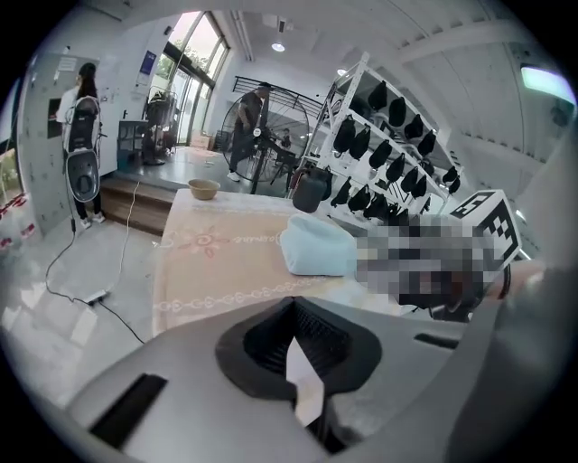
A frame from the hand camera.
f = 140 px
Is the towel at column 317, row 246 nearer to the point the photo was taken from than point column 264, row 138?

Yes.

Depth reading at point column 212, row 308? Round it.

7 inches.

Tell me the distance from the camera to point column 192, row 141. Round it.

146 inches.

does point column 168, row 229 sit further than 8 inches away from the lens

Yes.

I'd like to know the distance between the towel at column 317, row 246 and point column 181, row 306. Round it.

11 inches.

Which is further off, point column 387, row 307 or point column 413, row 198?

Point column 413, row 198.

Depth reading at point column 181, row 306? Round it.

6 inches.

